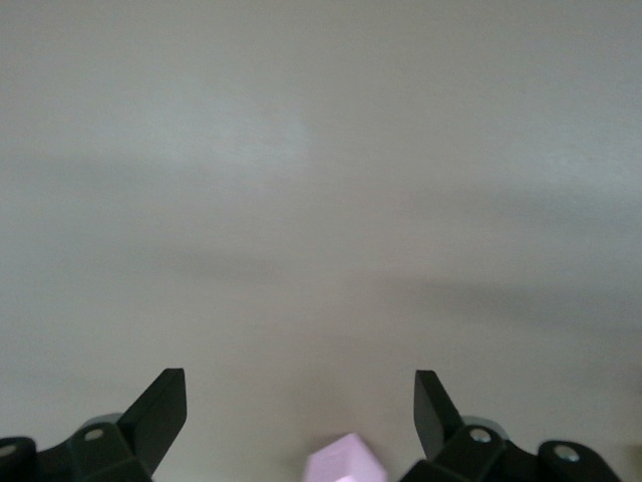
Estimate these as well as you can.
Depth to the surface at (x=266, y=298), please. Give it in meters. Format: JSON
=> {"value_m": 0.41}
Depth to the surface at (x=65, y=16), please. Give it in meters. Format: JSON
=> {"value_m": 0.38}
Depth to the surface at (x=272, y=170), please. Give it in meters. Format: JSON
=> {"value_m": 0.38}
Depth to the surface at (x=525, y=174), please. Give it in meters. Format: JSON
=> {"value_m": 0.35}
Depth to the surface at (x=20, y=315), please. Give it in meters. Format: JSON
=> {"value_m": 0.46}
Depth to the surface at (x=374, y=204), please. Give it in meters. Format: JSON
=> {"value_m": 0.37}
